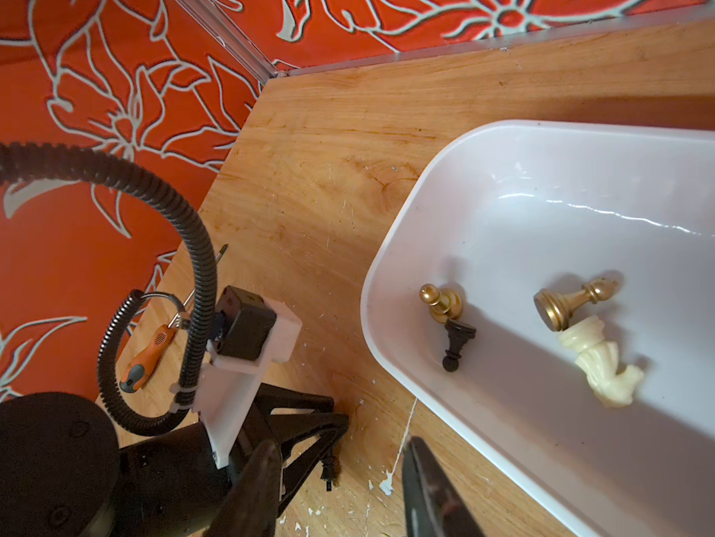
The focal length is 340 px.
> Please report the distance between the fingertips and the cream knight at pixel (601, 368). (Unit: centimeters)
Distance is 16.2 cm.
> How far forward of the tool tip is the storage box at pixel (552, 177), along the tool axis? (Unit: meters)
Roughly 0.164 m ahead of the tips.
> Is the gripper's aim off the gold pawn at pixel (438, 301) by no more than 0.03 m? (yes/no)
no
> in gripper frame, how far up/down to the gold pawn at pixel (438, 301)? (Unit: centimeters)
In gripper coordinates, the vertical correction needed to align with the gold pawn at pixel (438, 301) is 4.2 cm down.
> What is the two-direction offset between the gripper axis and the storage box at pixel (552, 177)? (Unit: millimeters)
The gripper should go 137 mm right and 34 mm up.
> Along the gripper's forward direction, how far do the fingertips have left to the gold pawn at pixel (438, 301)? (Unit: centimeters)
14.2 cm.
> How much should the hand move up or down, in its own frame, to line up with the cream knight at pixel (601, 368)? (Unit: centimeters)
You'd move 4.0 cm down.
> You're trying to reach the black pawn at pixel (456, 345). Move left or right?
The answer is right.
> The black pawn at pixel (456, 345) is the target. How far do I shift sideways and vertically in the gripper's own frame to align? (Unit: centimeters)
Aligning the claw with the black pawn at pixel (456, 345) in the gripper's own frame takes 7.7 cm right and 6.6 cm down.
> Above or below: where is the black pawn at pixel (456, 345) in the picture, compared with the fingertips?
The black pawn at pixel (456, 345) appears above the fingertips in the picture.
